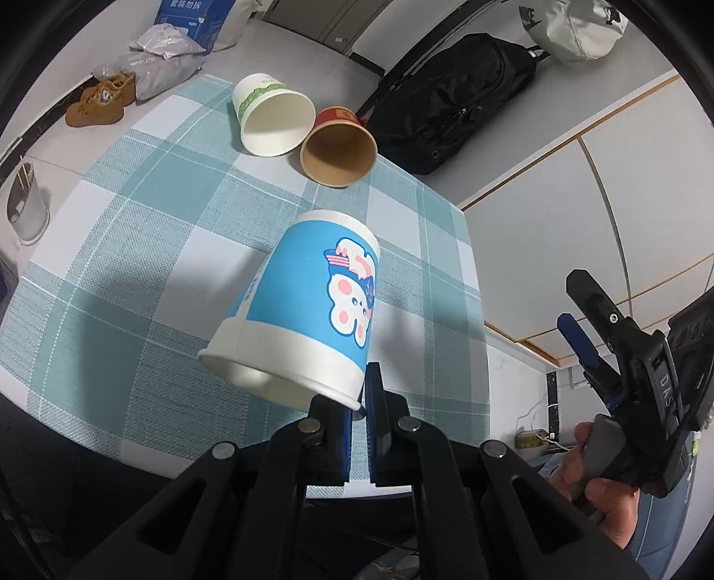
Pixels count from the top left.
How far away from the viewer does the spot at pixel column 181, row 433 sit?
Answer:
From the lens, the spot at pixel column 181, row 433 is about 10.0 centimeters away.
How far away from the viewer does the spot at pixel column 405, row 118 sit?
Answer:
From the lens, the spot at pixel column 405, row 118 is about 41.2 centimeters away.
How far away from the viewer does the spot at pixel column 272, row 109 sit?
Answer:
From the lens, the spot at pixel column 272, row 109 is about 16.4 centimeters away.
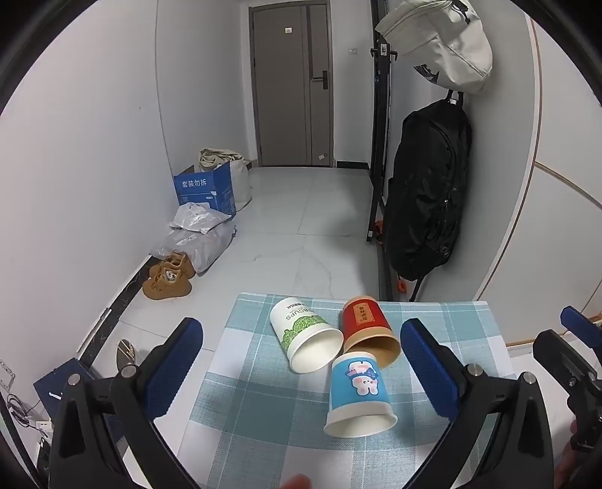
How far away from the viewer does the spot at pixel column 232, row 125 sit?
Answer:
From the lens, the spot at pixel column 232, row 125 is about 159.5 centimeters away.
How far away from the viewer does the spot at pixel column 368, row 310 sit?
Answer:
From the lens, the spot at pixel column 368, row 310 is about 22.9 centimeters away.
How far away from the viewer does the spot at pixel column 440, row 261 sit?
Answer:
From the lens, the spot at pixel column 440, row 261 is about 44.9 centimeters away.
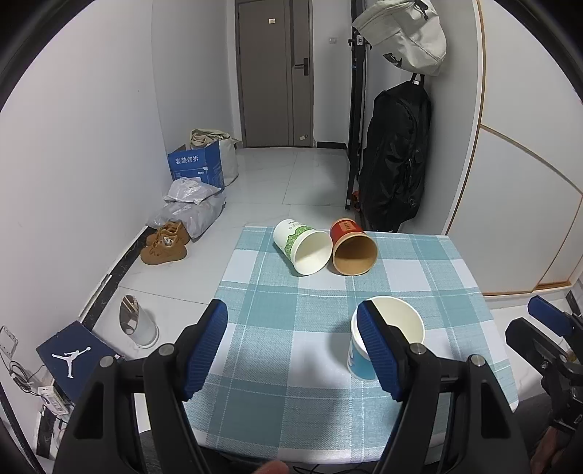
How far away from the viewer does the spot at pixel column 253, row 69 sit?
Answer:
From the lens, the spot at pixel column 253, row 69 is about 163.1 centimeters away.
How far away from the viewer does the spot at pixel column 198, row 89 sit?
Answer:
From the lens, the spot at pixel column 198, row 89 is about 120.0 centimeters away.
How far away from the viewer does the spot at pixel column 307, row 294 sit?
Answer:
From the lens, the spot at pixel column 307, row 294 is about 26.7 centimeters away.
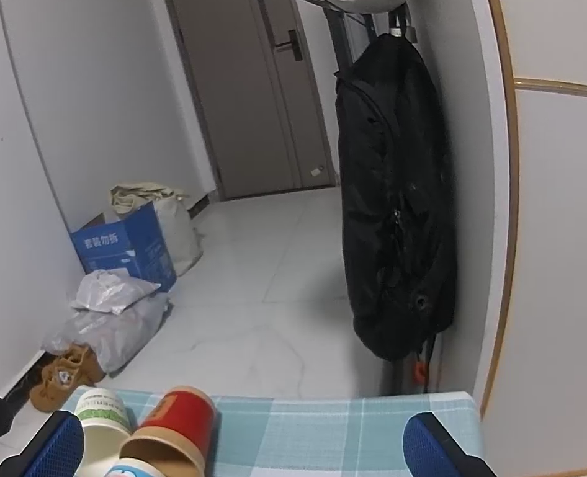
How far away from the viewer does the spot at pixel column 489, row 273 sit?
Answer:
From the lens, the spot at pixel column 489, row 273 is about 31.8 centimeters away.
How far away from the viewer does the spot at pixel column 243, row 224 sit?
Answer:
From the lens, the spot at pixel column 243, row 224 is about 208.1 centimeters away.
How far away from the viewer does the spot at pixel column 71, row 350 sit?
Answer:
From the lens, the spot at pixel column 71, row 350 is about 102.6 centimeters away.
